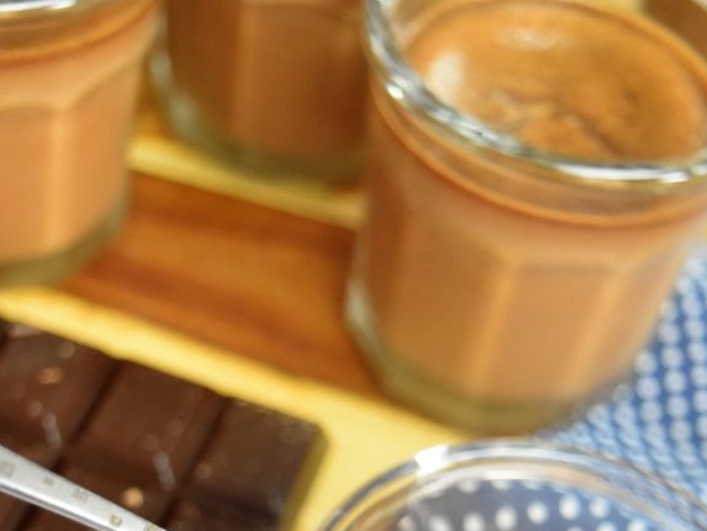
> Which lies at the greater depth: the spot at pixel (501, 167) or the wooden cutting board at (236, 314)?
The wooden cutting board at (236, 314), I'd say.
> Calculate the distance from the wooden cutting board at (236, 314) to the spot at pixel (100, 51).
Roughly 61 mm in a straight line.
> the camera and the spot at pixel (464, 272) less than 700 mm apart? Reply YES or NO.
YES
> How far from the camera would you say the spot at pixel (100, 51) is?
Maybe 370 mm.
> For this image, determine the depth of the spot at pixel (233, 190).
Its depth is about 431 mm.
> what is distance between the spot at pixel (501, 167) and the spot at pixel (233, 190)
My estimate is 90 mm.
